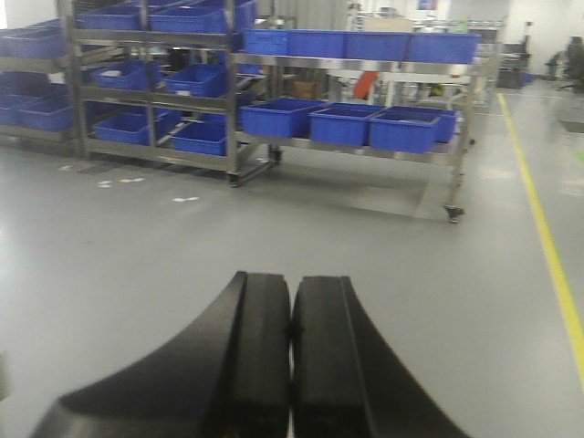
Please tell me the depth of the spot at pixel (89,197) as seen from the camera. 2.80 meters
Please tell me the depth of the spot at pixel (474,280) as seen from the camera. 2.03 meters
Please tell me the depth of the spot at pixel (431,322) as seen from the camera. 1.72 meters
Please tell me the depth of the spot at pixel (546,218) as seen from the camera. 2.72 meters
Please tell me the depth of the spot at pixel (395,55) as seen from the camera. 2.52 meters
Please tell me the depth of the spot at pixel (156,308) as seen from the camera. 1.74 meters
